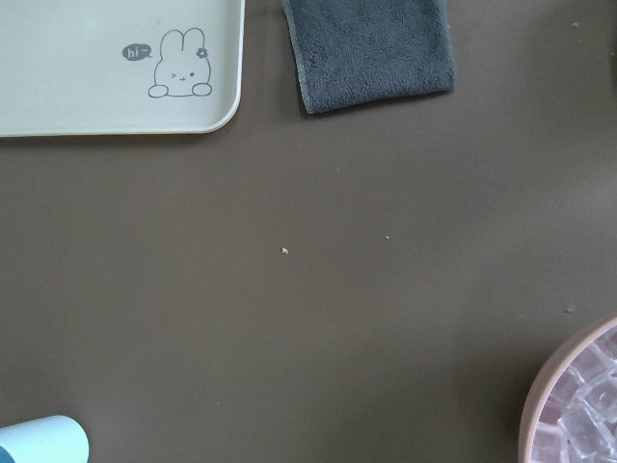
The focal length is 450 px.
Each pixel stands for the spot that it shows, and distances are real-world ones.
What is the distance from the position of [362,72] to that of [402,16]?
0.055m

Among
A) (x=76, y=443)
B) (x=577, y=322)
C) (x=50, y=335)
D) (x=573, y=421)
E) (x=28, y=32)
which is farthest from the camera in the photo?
(x=28, y=32)

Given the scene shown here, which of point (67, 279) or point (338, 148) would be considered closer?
point (338, 148)

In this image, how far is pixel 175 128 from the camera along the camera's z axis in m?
0.384

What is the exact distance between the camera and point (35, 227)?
409mm

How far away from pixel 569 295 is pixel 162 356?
325 mm

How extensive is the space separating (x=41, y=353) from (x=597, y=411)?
43.1 cm

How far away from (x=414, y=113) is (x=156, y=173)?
226 millimetres

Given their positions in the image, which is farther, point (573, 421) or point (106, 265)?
point (106, 265)

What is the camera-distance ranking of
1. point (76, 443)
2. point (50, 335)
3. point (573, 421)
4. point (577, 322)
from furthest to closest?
point (50, 335)
point (76, 443)
point (577, 322)
point (573, 421)

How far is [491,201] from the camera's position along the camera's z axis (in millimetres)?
343

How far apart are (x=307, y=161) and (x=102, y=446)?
0.977 feet

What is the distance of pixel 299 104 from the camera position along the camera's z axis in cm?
37.6

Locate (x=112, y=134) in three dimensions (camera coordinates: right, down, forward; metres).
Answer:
(-0.176, -0.085, 0.398)

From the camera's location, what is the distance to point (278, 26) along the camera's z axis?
385 mm

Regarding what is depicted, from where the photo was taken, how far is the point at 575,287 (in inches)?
12.91

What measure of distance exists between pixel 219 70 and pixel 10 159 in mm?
219

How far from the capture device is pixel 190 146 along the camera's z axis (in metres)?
0.390

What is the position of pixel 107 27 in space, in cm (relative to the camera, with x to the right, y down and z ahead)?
(-18.8, -18.8, 41.2)

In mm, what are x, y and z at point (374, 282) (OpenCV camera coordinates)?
(51, 41, 353)

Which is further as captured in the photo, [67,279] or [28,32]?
[28,32]

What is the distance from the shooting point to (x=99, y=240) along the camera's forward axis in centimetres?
39.7

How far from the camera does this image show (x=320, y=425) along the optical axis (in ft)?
1.150
